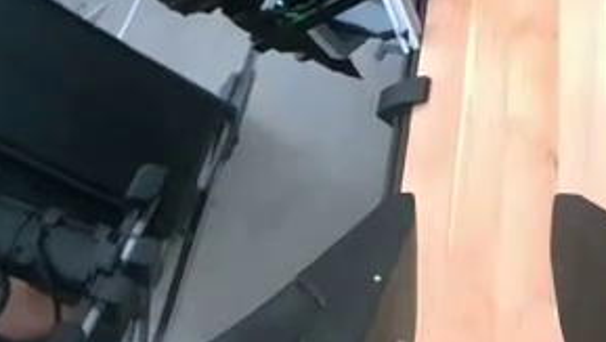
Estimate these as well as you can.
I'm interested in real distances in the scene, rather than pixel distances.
distance between pixel x=107, y=162 and pixel x=51, y=5: 0.6 meters.
distance between pixel x=97, y=126 and pixel x=332, y=332: 2.5 meters.
distance between pixel x=93, y=93 and pixel x=265, y=194: 0.7 meters.
pixel x=97, y=126 camera distance: 2.4 meters.
distance camera to pixel x=93, y=93: 2.4 meters.
pixel x=107, y=162 distance to camera: 2.4 meters.
range offset pixel x=265, y=194 behind pixel x=533, y=298: 1.9 meters.
